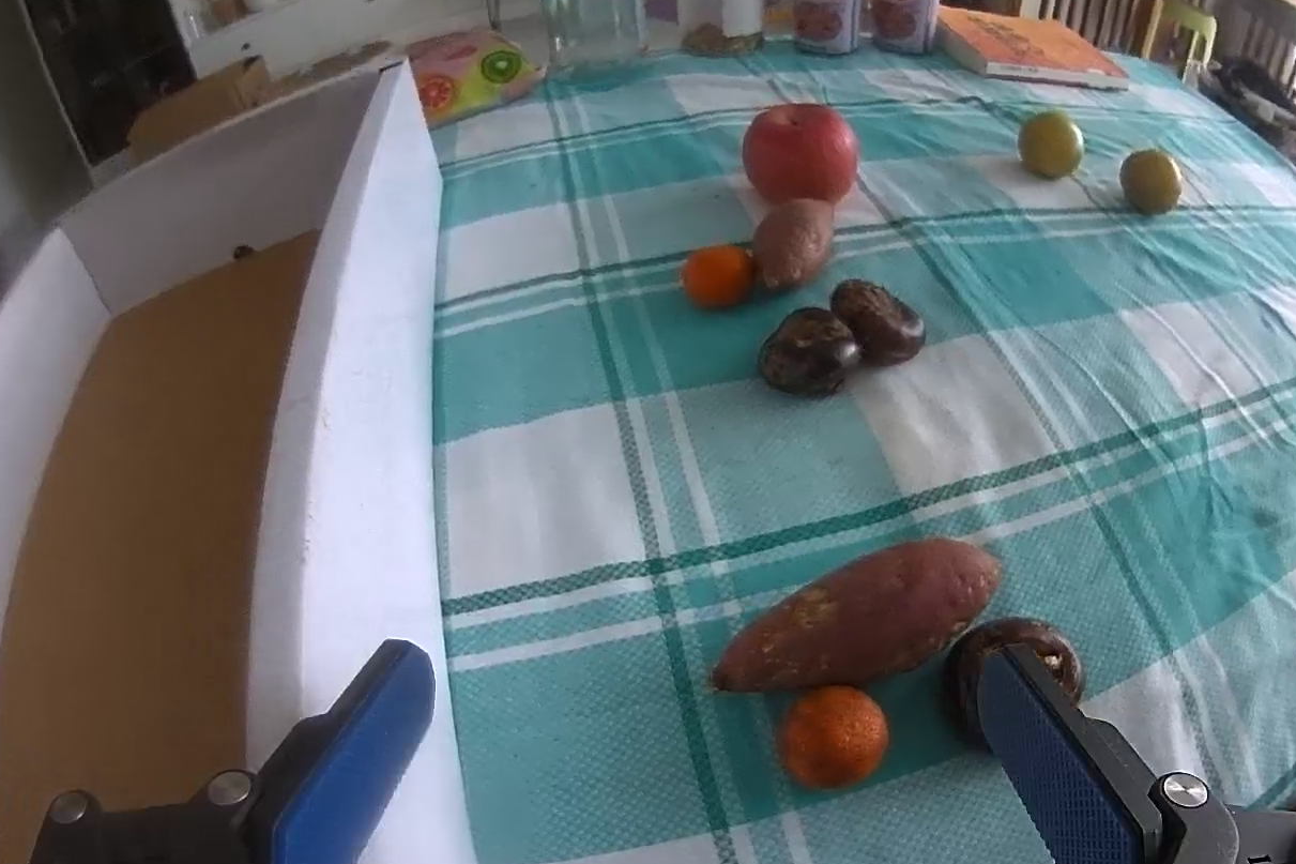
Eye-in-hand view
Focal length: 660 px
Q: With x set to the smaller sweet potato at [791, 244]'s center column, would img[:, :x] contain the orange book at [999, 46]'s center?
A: No.
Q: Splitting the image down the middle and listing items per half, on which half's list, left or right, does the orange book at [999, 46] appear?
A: Right.
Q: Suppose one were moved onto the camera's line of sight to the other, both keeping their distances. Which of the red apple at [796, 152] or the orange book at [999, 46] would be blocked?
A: The orange book.
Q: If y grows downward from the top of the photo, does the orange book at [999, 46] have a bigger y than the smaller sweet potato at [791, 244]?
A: No.
